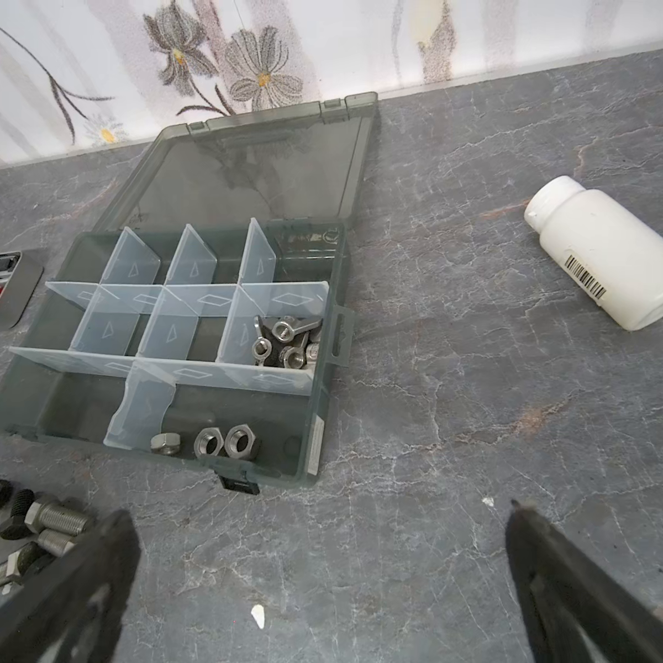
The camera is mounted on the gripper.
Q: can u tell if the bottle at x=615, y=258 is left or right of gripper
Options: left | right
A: right
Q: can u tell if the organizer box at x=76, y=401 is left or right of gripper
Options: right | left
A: left
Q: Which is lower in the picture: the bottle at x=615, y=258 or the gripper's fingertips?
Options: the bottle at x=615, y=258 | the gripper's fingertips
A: the gripper's fingertips
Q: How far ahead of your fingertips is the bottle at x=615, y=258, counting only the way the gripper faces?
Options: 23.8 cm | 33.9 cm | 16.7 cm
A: 16.7 cm
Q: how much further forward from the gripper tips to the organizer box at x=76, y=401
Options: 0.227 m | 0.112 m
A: 0.227 m
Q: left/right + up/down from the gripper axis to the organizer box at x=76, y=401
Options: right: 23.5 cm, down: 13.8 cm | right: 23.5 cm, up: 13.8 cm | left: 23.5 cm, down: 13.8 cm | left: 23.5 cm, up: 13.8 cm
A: left: 23.5 cm, down: 13.8 cm
